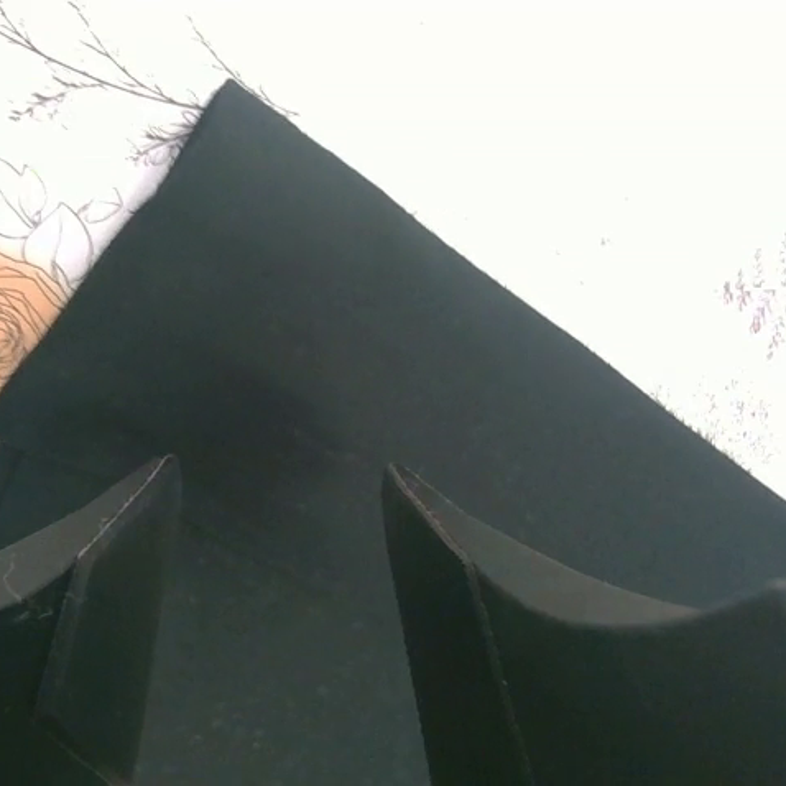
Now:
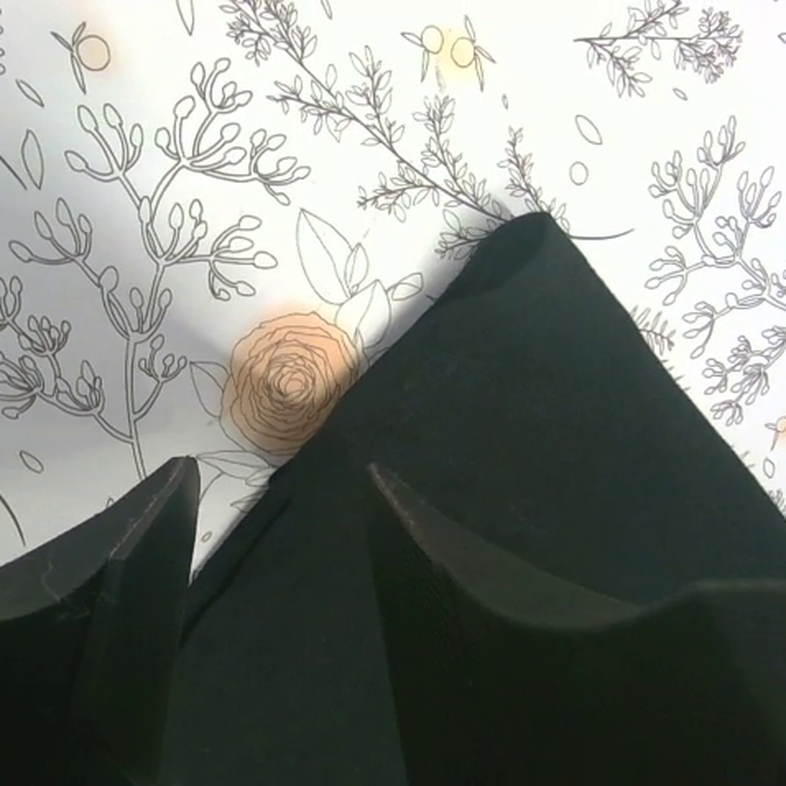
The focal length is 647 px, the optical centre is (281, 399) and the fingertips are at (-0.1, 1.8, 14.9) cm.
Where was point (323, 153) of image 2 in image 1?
out of view
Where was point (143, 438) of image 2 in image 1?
out of view
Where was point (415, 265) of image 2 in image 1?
[104, 179]
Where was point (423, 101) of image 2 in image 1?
out of view
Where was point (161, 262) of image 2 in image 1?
out of view
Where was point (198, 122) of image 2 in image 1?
out of view
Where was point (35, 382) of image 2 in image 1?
out of view
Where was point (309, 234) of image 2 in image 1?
out of view
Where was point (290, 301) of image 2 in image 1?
out of view
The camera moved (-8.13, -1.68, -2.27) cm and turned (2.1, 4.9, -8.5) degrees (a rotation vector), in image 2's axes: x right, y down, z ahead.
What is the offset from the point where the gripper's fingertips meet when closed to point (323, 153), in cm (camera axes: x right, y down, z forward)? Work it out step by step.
Same point in image 1: out of view, so can't triangulate
Depth ~ 15.5 cm
Right of the camera = (x - centre x) * depth / focal length = (323 - 281) * 15.5 / 647 = 1.0 cm
Down from the camera = (y - centre y) * depth / focal length = (153 - 399) * 15.5 / 647 = -5.9 cm
From the fingertips = (right, down, depth) - fingertips = (1.0, -5.9, 15.5) - (-0.1, 1.8, 14.9) = (1.1, -7.7, 0.6) cm
Is that point where the fingertips would close? no
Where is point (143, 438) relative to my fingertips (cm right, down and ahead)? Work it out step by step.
Same point in image 1: out of view, so can't triangulate
Depth ~ 16.2 cm
Right of the camera = (x - centre x) * depth / focal length = (143 - 281) * 16.2 / 647 = -3.5 cm
Down from the camera = (y - centre y) * depth / focal length = (438 - 399) * 16.2 / 647 = 1.0 cm
From the fingertips = (right, down, depth) - fingertips = (-3.5, 1.0, 16.2) - (-0.1, 1.8, 14.9) = (-3.4, -0.8, 1.3) cm
Is that point where the fingertips would close? maybe
